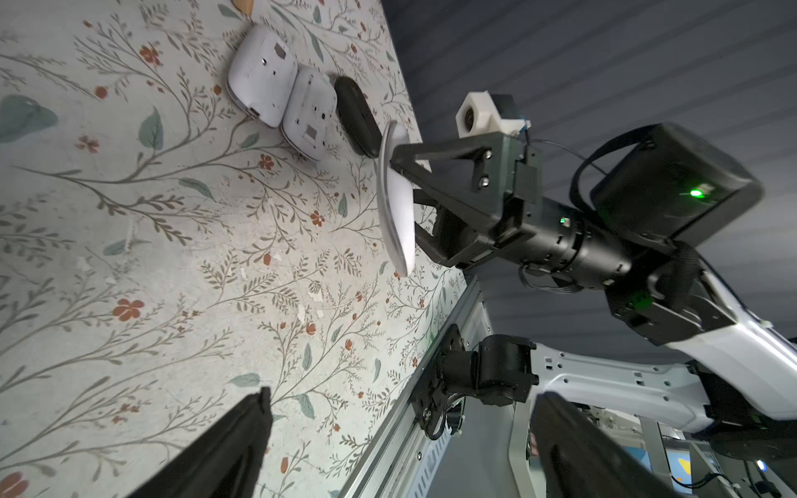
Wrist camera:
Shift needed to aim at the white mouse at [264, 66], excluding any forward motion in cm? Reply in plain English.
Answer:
It needs 12.9 centimetres left and 11.3 centimetres up.
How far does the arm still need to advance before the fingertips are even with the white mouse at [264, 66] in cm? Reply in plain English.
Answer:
The white mouse at [264, 66] is 25.1 centimetres ahead.
